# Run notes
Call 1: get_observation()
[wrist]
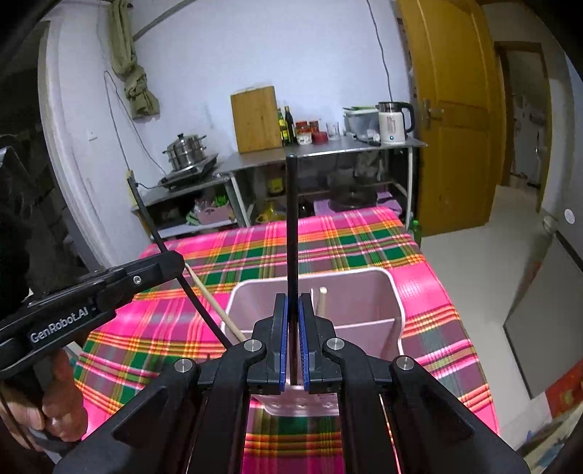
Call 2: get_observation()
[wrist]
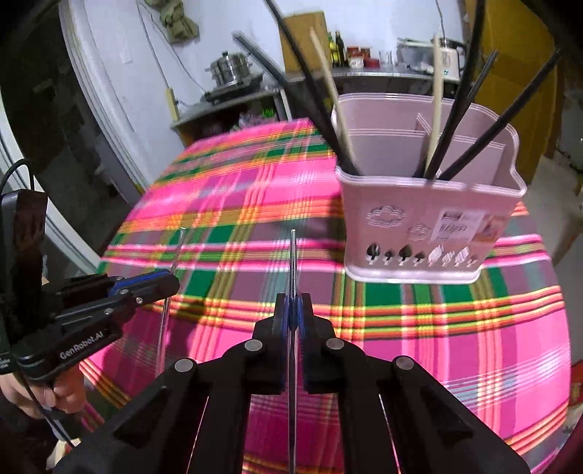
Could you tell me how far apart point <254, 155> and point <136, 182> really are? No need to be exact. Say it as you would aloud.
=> four feet
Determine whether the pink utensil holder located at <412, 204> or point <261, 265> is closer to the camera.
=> the pink utensil holder located at <412, 204>
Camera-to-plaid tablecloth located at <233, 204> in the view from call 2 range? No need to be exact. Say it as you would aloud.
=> one foot
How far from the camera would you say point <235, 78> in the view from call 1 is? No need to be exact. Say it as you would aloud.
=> four feet
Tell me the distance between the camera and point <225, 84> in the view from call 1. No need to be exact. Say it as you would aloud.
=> four feet
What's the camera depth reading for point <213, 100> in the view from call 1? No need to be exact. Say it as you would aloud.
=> four feet
